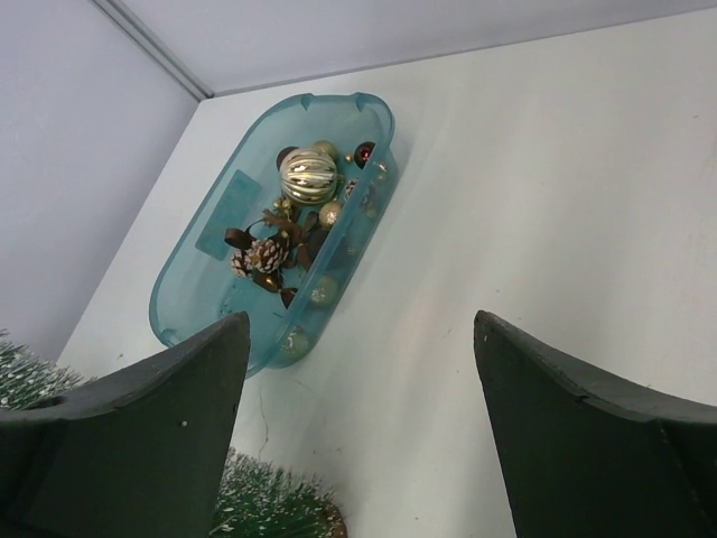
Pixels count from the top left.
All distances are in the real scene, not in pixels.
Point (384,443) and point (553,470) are 14 inches apart.
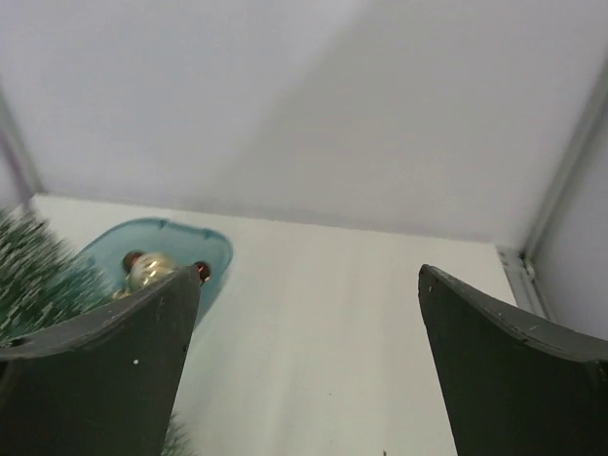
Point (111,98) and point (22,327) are 29 inches apart.
